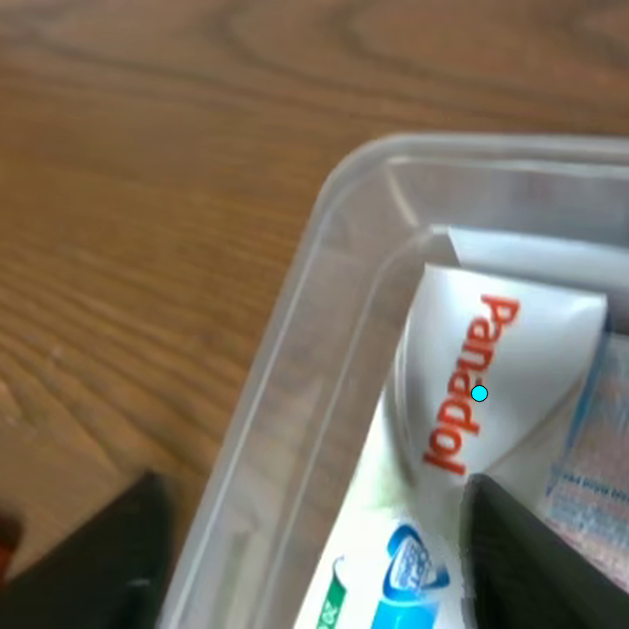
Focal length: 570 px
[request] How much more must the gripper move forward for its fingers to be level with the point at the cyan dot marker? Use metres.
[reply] 0.048
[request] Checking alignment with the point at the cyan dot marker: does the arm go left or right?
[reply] right
